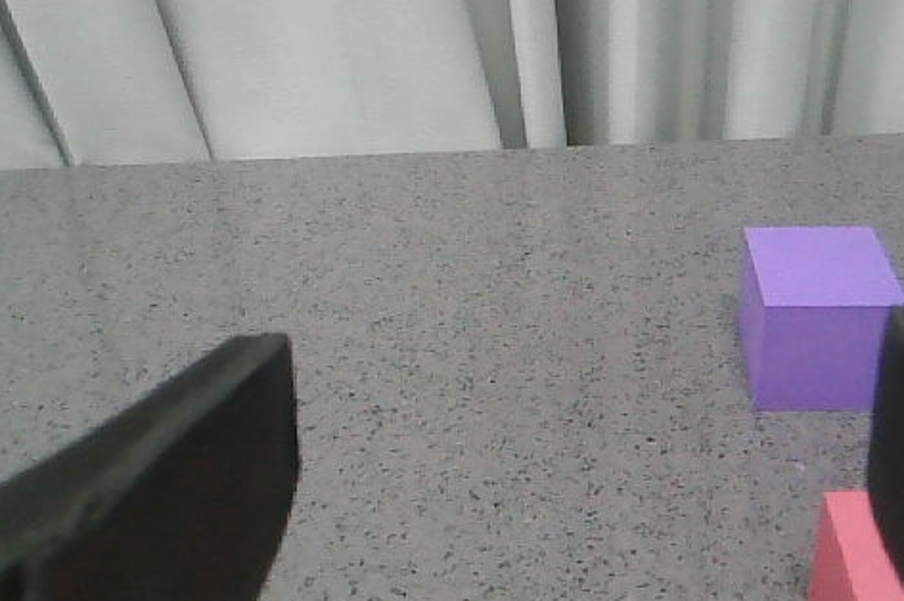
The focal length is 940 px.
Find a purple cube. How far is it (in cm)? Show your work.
Location: (818, 289)
Opposite edges: (821, 407), (824, 226)
Apparent size = √((824 - 821)² + (407 - 226)²) = 181 px
True size ≈ 8.3 cm
Depth = focal length × true size / apparent size = 940 × 8.3 / 181 = 43.1 cm
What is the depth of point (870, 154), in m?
0.63
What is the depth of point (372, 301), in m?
0.50
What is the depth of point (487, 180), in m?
0.61
